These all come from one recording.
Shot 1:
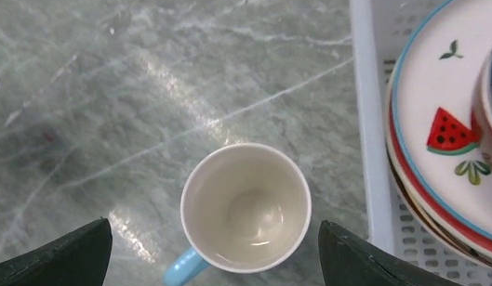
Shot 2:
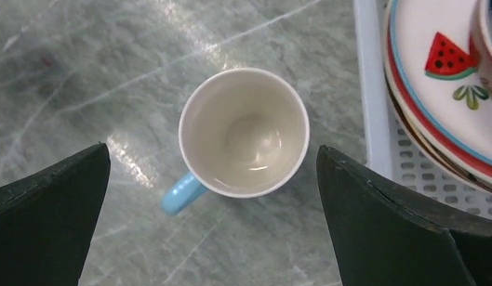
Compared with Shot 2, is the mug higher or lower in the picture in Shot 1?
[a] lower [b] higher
[a]

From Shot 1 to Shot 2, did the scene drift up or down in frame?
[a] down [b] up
[b]

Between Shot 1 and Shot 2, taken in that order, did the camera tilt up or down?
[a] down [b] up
[a]

